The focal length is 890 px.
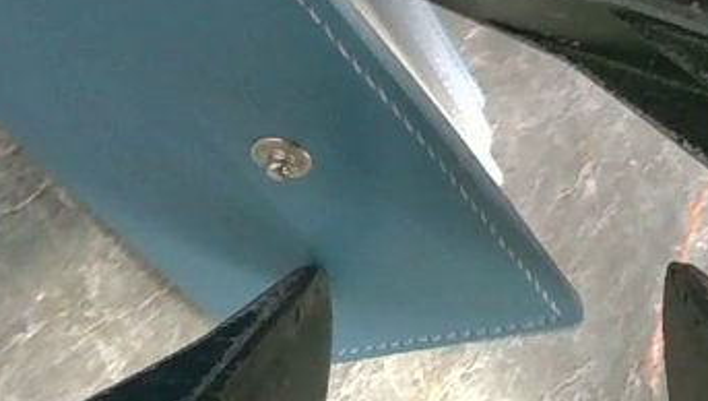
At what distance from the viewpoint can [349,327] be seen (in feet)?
0.559

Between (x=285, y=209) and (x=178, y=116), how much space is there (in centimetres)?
2.3

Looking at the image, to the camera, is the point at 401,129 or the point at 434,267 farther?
the point at 434,267

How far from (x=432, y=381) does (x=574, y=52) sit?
0.127 meters

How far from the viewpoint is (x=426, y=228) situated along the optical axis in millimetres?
141

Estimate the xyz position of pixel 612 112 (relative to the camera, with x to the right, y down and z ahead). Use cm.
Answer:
(7.9, -2.7, 26.3)

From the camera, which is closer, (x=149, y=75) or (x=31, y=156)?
(x=149, y=75)

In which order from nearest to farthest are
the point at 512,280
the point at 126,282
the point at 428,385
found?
the point at 512,280 → the point at 126,282 → the point at 428,385

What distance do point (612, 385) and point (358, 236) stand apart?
175mm

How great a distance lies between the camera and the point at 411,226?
14.2cm

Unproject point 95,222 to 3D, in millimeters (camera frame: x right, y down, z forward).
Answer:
(-47, 4, 176)

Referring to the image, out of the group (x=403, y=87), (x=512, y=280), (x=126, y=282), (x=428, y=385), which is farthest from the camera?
(x=428, y=385)

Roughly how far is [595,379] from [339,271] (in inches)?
6.17

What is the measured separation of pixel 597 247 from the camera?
0.271 meters

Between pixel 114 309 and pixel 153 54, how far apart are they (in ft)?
0.226

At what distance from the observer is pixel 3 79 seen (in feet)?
0.471

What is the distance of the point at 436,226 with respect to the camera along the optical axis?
140 millimetres

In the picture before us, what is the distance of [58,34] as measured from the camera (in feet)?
0.430

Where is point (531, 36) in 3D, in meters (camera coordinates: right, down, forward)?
(0.027, -0.025, 0.134)

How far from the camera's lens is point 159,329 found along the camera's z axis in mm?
188

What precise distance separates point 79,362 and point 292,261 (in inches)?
1.92

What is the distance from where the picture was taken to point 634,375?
29.7cm

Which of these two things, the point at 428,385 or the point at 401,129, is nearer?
the point at 401,129
